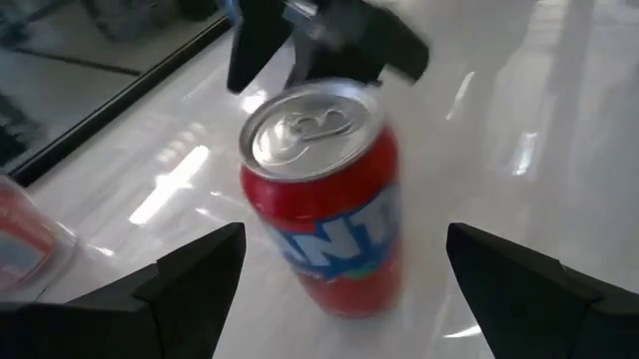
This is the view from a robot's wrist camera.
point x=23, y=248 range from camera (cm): 24.7
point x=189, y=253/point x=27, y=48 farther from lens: point x=27, y=48
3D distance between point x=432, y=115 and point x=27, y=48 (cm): 456.5
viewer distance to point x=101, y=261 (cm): 25.9
